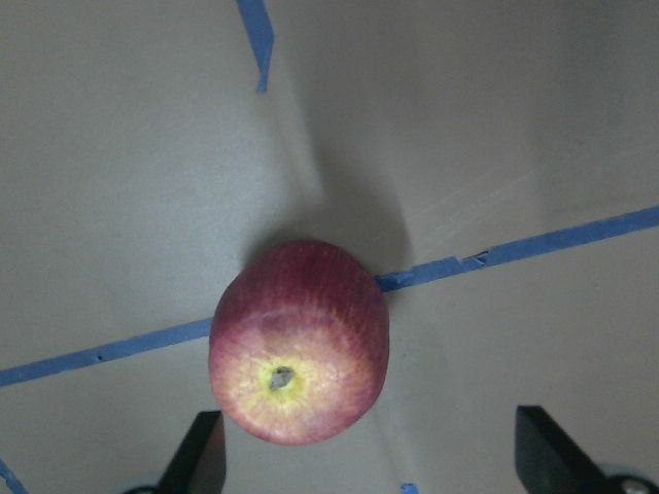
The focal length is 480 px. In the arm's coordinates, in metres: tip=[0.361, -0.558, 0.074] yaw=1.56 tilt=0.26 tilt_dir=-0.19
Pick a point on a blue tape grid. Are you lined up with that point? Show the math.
Blue tape grid: pixel (254, 35)
Going straight down, the gripper lands at: (365, 392)
Error right in the picture ~ -0.041 m
Error up in the picture ~ 0.122 m
Picture right, in the arm's axes = (cos(yaw), sin(yaw)) = (cos(1.56), sin(1.56)) = (0.011, 1.000)
Picture up, in the arm's axes = (-sin(yaw), cos(yaw)) = (-1.000, 0.011)
Move = error right * picture right + error up * picture up = -0.041 * (0.011, 1.000) + 0.122 * (-1.000, 0.011) = (-0.122, -0.040) m
New position = tip + move = (0.361, -0.558) + (-0.122, -0.040) = (0.239, -0.598) m
Distance to move = sqrt((-0.122)**2 + (-0.040)**2) = 0.128 m
Lined up (within 0.02 m)? 0.128 >= 0.02, so no
